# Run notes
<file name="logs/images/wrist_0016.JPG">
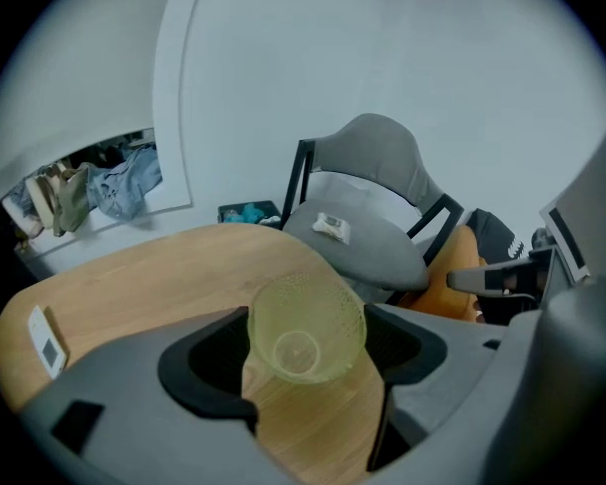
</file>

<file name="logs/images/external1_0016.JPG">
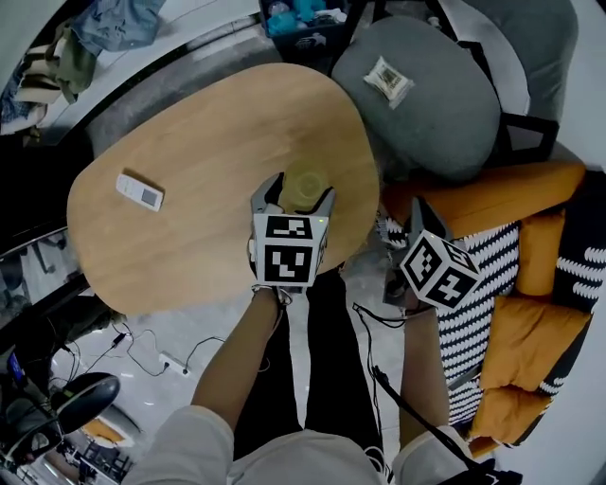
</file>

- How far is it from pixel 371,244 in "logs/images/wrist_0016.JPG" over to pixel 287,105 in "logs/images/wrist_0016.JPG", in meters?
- 0.670 meters
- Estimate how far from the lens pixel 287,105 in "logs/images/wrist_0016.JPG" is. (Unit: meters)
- 0.512 meters
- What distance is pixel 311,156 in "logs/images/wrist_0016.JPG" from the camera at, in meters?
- 0.426 meters
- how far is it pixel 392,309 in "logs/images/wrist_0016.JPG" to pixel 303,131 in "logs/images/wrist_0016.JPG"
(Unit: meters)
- 0.819 meters
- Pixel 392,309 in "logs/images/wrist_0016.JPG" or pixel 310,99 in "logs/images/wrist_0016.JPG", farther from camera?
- pixel 310,99 in "logs/images/wrist_0016.JPG"
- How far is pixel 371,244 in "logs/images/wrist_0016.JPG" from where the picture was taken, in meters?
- 0.374 meters
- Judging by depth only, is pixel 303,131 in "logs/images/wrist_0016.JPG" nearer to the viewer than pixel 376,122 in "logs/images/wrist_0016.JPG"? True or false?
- false
